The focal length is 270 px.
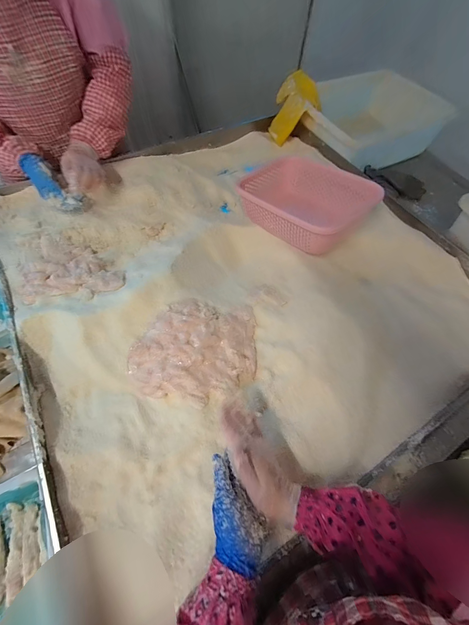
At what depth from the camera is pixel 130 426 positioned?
1.591 ft

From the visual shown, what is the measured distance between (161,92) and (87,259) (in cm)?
135.1

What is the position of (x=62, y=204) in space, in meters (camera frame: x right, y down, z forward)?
(-0.442, -0.276, 0.681)

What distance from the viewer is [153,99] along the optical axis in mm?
1450

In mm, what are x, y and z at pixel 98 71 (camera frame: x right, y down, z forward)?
(-355, -628, 692)

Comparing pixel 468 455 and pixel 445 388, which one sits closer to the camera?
pixel 445 388

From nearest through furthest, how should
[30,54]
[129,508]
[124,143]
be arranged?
[129,508] → [30,54] → [124,143]

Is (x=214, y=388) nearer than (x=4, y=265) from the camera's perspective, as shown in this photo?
Yes

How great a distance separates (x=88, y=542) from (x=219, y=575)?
0.819ft

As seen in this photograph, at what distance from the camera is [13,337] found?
51.9 cm

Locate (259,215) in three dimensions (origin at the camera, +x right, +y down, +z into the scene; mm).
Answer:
(66, -256, 699)

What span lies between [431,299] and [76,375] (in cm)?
85.2

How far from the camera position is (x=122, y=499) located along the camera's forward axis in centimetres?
44.0

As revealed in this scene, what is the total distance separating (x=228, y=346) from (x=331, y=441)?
0.827 feet

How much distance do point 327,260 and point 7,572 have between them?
2.781 ft

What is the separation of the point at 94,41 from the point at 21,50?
176mm

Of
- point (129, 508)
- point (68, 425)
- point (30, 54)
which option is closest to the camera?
point (129, 508)

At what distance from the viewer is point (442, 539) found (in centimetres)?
131.8

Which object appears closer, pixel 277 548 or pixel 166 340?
pixel 277 548

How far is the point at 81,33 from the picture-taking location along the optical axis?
63.3cm

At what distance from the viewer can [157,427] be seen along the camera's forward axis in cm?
48.9

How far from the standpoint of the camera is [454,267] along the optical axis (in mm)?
716

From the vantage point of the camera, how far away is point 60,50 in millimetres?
615
